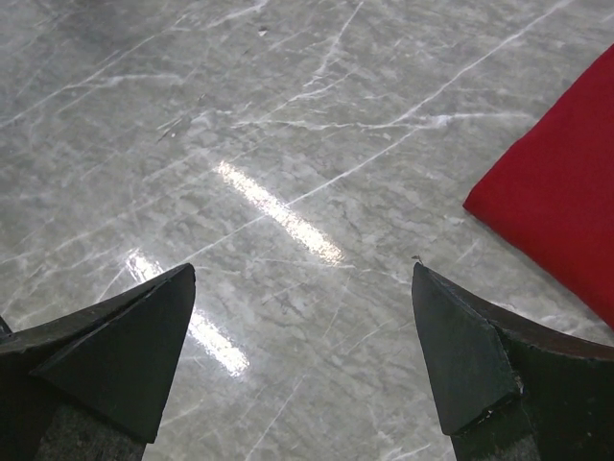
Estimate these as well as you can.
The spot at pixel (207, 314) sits 0.345 metres from the camera.
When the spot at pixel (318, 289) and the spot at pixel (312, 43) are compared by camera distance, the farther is the spot at pixel (312, 43).
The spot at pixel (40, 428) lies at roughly 0.068 metres from the camera.
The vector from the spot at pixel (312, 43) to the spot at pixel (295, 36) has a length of 0.024 metres.
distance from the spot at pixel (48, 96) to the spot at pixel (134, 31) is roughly 0.134 metres
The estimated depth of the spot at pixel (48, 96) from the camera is 0.462 metres.
